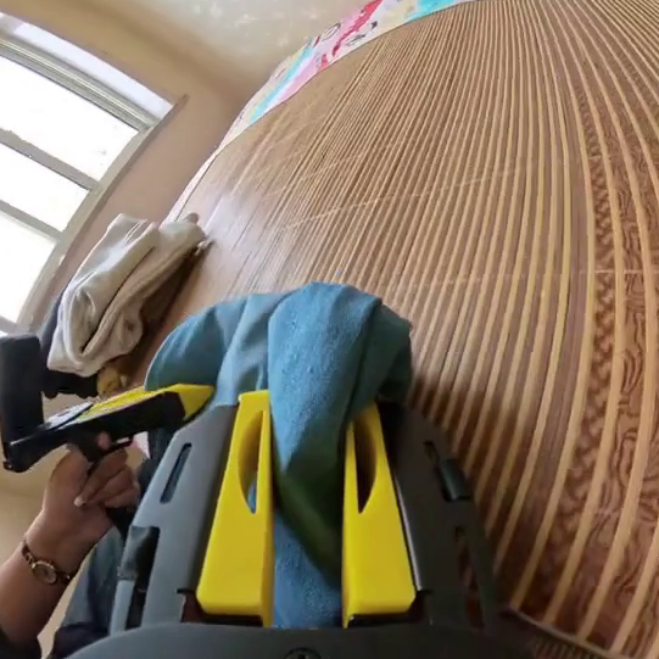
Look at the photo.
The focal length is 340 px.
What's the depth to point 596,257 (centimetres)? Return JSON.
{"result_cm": 12.7}

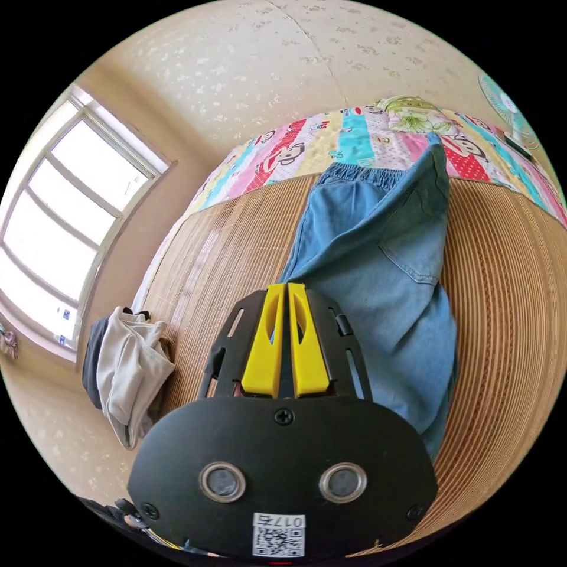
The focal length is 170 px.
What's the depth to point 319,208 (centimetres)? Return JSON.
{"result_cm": 25.1}

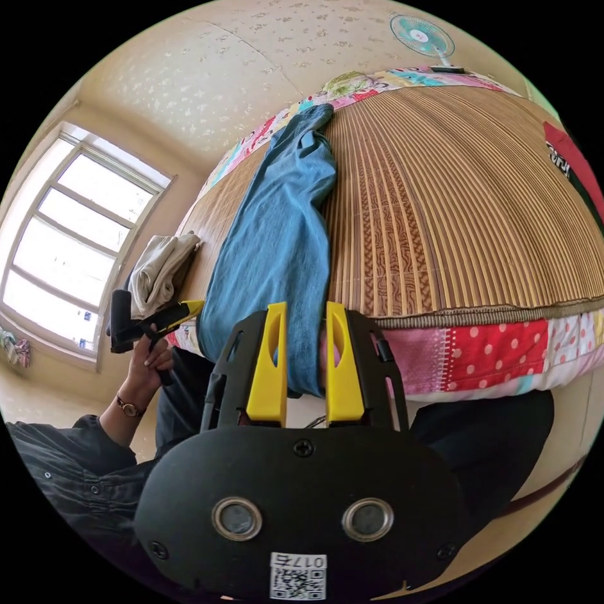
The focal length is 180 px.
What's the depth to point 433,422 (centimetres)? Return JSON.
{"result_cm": 15.8}

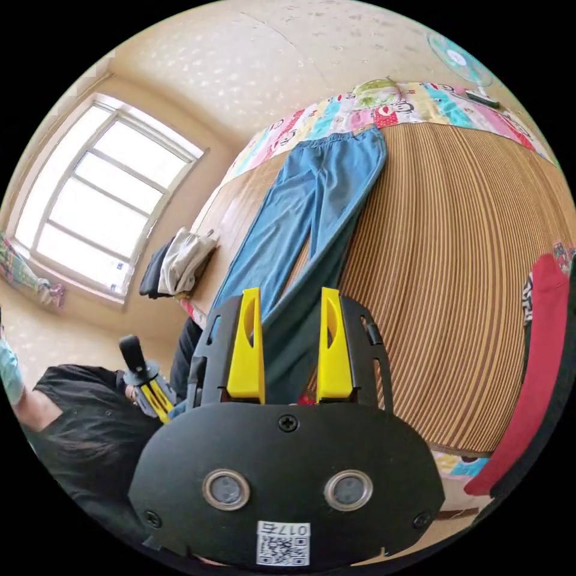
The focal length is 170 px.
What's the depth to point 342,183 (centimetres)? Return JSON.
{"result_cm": 34.6}

